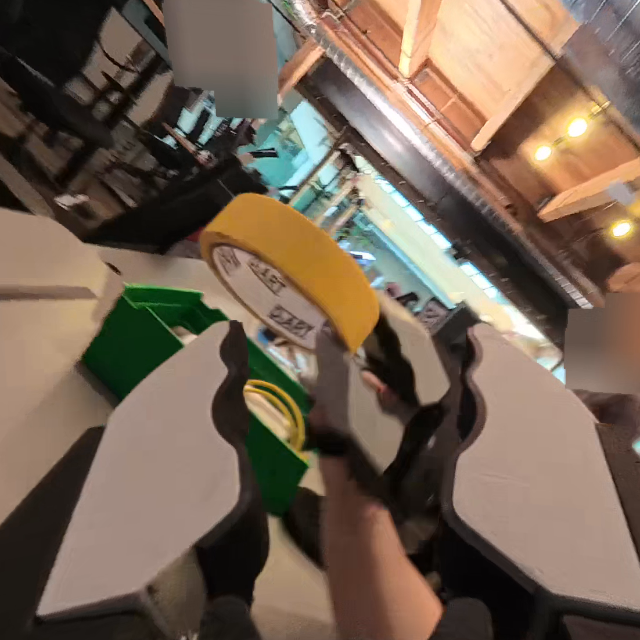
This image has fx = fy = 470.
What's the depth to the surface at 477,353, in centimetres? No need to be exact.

11 centimetres

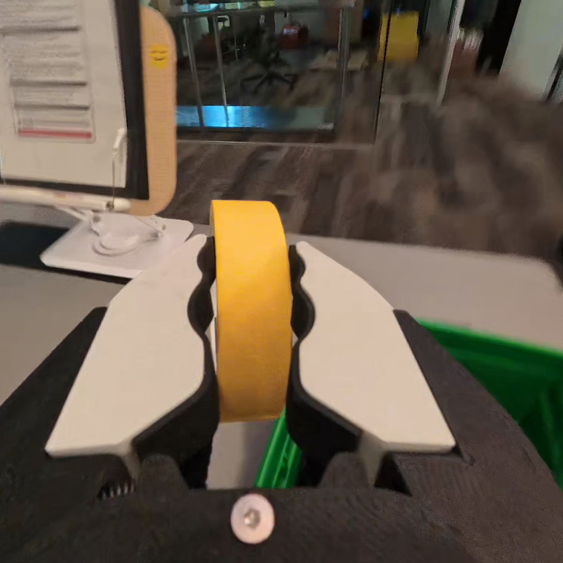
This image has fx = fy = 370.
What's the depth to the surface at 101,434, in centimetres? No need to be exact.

6 centimetres

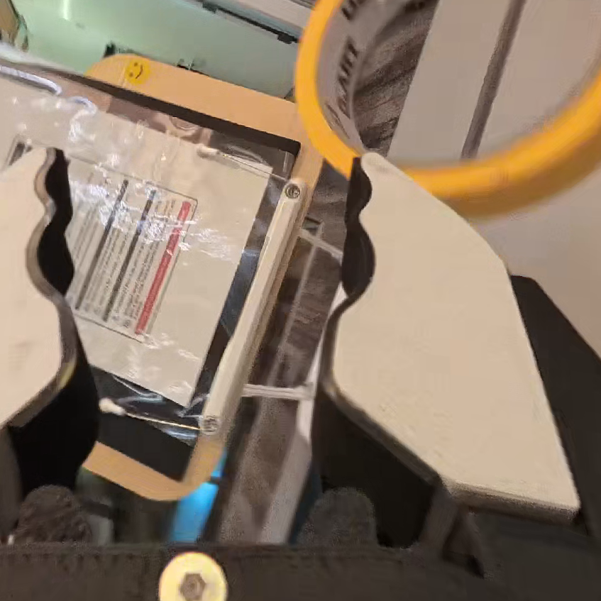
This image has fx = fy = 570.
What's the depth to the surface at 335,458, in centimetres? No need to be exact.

8 centimetres

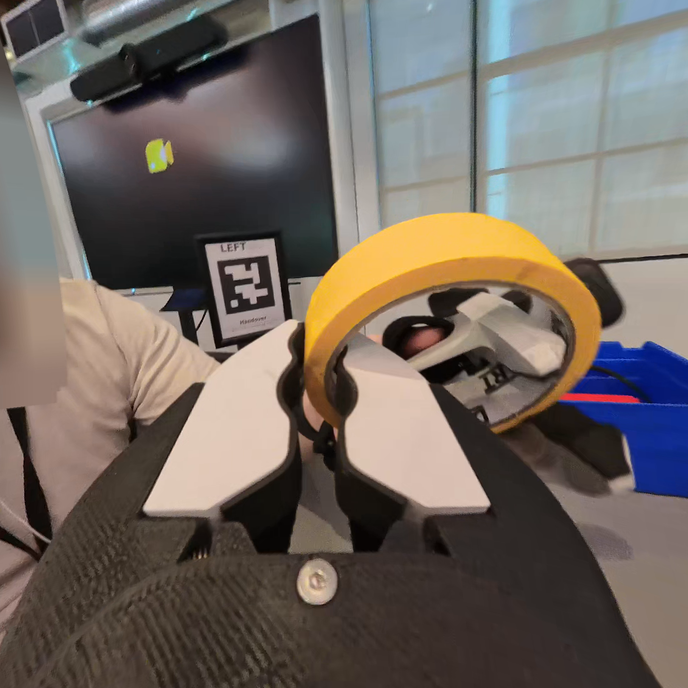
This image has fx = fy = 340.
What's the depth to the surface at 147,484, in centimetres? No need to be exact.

7 centimetres

